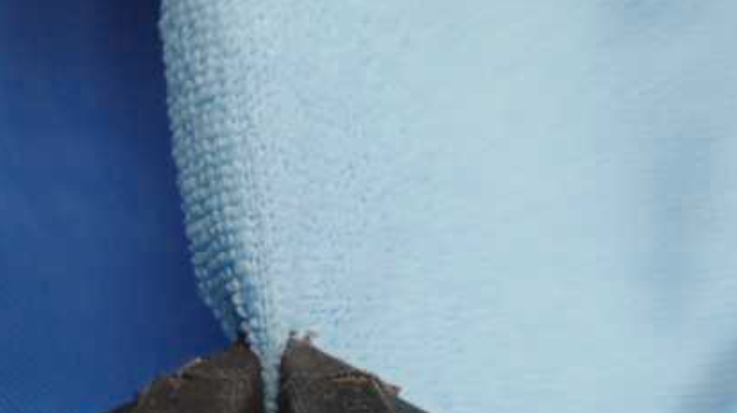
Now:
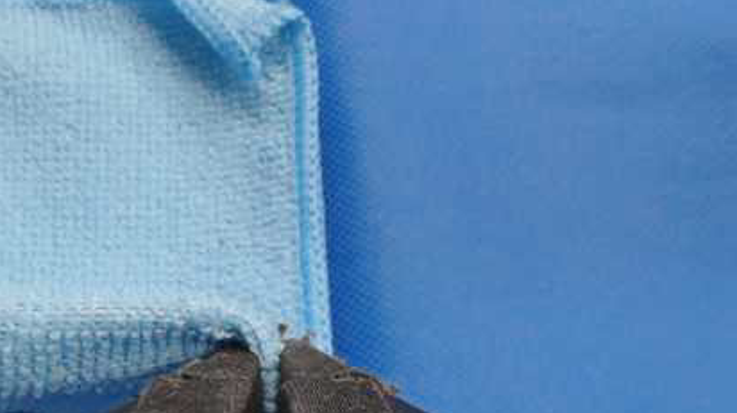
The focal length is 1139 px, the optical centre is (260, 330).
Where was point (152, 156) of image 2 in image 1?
out of view
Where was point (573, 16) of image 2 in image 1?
out of view
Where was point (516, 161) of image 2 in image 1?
out of view
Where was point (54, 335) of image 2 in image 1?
out of view
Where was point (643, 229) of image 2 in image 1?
out of view
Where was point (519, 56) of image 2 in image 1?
out of view
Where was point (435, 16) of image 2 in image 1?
out of view
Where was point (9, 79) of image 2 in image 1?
out of view
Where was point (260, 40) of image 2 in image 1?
out of view
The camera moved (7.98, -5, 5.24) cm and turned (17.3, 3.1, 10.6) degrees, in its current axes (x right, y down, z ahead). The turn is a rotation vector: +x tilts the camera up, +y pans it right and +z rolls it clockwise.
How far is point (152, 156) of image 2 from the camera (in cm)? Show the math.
In image 1: out of view, so can't triangulate
Depth: about 20.2 cm
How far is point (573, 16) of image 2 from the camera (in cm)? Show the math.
In image 1: out of view, so can't triangulate
Depth: about 23.7 cm
